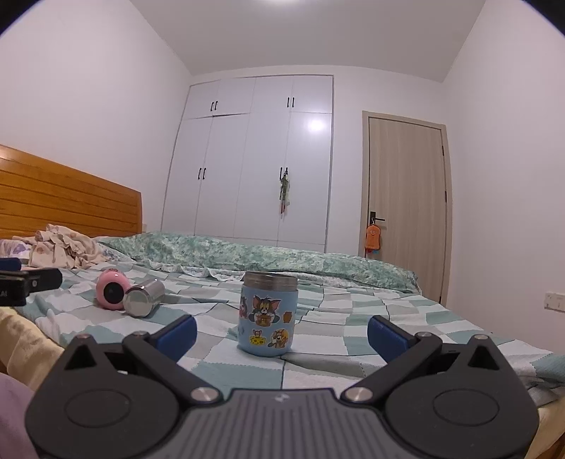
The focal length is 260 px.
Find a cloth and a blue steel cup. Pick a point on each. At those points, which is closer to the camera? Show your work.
Cloth: at (63, 244), depth ≈ 88.6 cm
Blue steel cup: at (269, 295), depth ≈ 33.6 cm
Depths: 33.6 < 88.6
Closer to the camera: blue steel cup
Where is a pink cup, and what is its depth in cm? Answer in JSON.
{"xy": [112, 284], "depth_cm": 44.4}
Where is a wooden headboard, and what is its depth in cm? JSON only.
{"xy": [91, 198], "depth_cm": 150.3}
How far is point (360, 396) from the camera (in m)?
0.06
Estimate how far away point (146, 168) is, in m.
2.22
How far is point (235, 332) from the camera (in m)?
0.42
